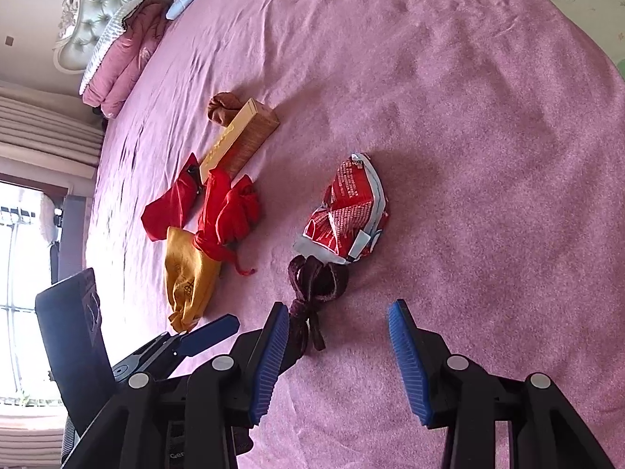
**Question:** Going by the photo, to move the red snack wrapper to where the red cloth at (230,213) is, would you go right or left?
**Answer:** Left

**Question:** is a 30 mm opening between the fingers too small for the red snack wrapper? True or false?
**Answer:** True

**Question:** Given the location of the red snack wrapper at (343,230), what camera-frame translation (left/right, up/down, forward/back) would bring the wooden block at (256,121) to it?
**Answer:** Right 96 mm, down 126 mm, back 81 mm

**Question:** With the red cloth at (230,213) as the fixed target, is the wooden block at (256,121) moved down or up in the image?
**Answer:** Down

